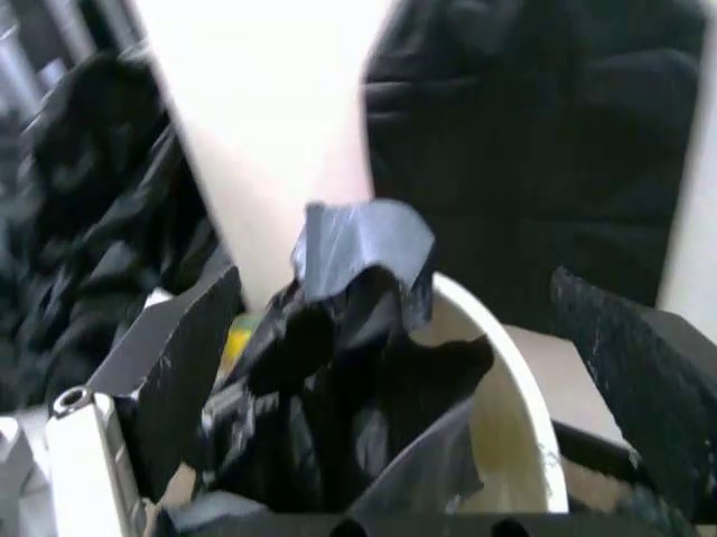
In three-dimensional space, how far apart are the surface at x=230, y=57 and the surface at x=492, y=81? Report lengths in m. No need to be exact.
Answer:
The actual distance between the surface at x=230, y=57 and the surface at x=492, y=81 is close to 0.38 m.
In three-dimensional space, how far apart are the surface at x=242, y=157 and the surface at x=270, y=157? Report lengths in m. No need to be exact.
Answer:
The actual distance between the surface at x=242, y=157 and the surface at x=270, y=157 is close to 0.07 m.
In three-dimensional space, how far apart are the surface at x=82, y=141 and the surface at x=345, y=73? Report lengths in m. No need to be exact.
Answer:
The actual distance between the surface at x=82, y=141 and the surface at x=345, y=73 is close to 0.49 m.
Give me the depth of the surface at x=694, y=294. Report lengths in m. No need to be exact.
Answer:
The distance from the camera to the surface at x=694, y=294 is 0.34 m.
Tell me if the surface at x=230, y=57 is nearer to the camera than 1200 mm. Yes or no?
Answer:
Yes
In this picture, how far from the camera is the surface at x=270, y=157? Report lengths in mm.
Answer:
In this image, the depth of the surface at x=270, y=157 is roughly 579 mm.
